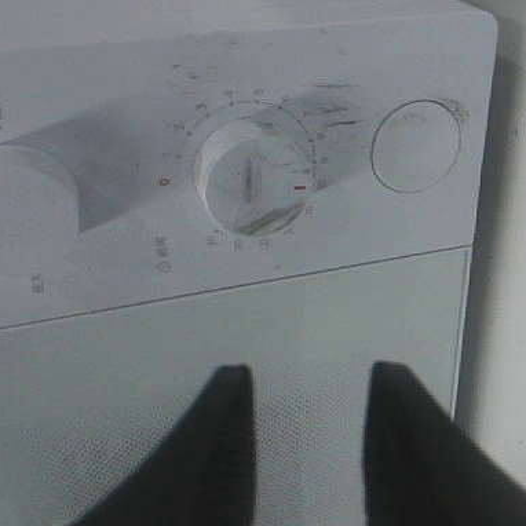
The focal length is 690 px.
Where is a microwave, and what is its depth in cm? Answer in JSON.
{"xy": [165, 160], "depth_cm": 22.7}
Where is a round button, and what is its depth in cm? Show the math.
Position in the image: (417, 138)
Opposite edges: (415, 101), (415, 192)
Size in pixels = 192 - 101 = 91 px
Real size ~ 3.5 cm
Distance from the camera = focal length * real size / size in pixels = 690 * 3.5 / 91 = 26.5 cm
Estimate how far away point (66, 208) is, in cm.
20.8
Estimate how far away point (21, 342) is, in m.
0.24
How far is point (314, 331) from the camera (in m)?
0.28
